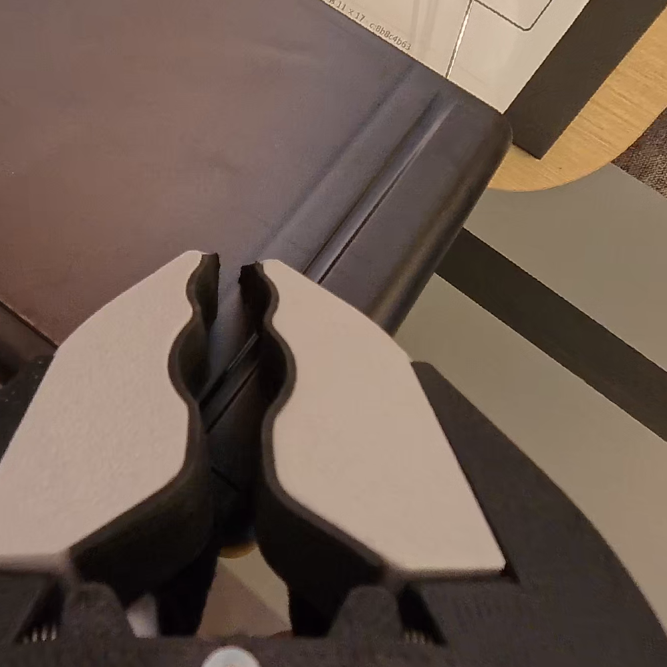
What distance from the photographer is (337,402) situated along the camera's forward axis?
0.290 feet

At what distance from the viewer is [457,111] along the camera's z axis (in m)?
0.18

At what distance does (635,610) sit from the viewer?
0.225 feet

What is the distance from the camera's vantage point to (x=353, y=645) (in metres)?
0.06

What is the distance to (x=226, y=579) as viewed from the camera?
0.32 meters

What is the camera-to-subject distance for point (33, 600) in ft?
0.18

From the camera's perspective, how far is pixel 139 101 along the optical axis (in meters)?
0.15

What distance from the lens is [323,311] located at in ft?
0.36

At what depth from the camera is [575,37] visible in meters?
0.23
